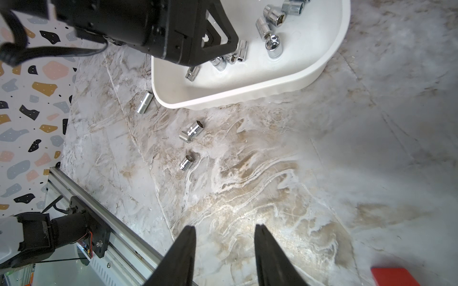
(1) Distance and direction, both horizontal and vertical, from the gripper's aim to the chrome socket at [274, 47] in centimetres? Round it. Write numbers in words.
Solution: right: six centimetres; up: ten centimetres
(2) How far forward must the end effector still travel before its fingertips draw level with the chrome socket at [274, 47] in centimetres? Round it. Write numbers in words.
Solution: eighteen centimetres
